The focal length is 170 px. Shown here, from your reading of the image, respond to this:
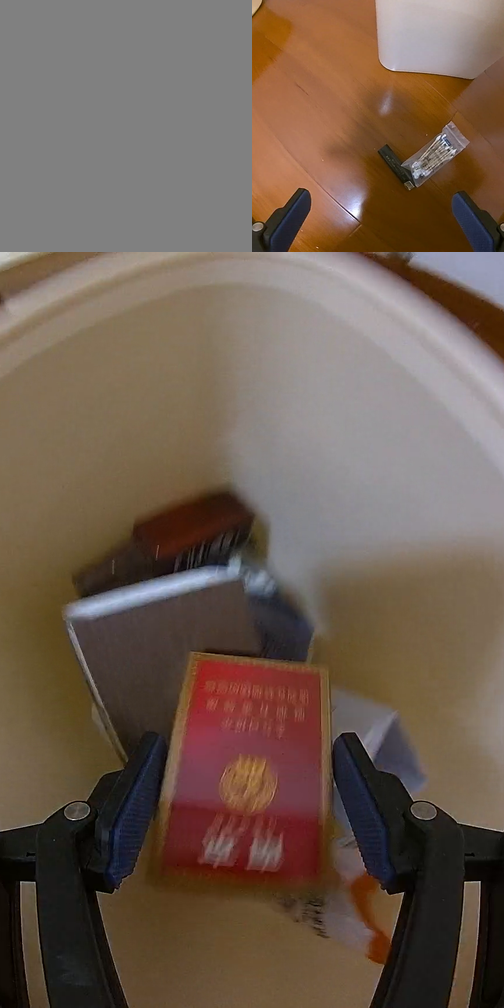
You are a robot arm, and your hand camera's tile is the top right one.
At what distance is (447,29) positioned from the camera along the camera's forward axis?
0.575 ft

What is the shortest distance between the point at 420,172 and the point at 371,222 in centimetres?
12.3

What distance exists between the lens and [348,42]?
1.125 ft

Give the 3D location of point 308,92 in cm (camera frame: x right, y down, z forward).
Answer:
(-13.8, -6.8, 31.6)

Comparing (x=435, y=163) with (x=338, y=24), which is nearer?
(x=435, y=163)

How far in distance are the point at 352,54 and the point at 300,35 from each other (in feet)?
0.512

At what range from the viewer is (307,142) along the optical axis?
29.6 cm

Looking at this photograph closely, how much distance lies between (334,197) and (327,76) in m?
0.228

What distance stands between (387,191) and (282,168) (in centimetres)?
20.2

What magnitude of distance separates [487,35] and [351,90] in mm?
248

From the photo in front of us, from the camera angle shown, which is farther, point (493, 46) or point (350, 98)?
point (350, 98)

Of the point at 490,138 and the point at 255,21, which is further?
the point at 255,21

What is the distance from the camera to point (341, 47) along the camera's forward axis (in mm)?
340

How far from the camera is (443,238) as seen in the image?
258mm

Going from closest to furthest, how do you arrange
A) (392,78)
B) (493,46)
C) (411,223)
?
(493,46) < (411,223) < (392,78)

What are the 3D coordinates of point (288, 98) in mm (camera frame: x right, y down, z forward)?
(-181, -59, 314)

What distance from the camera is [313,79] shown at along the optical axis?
323 millimetres

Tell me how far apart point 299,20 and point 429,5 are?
0.378 m

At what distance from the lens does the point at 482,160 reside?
29.2cm

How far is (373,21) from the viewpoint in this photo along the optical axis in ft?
1.177

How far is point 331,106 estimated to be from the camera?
31.0cm

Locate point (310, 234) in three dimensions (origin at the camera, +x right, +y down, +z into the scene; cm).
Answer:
(-12.9, 20.0, 25.7)

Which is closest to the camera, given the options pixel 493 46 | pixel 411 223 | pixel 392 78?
pixel 493 46
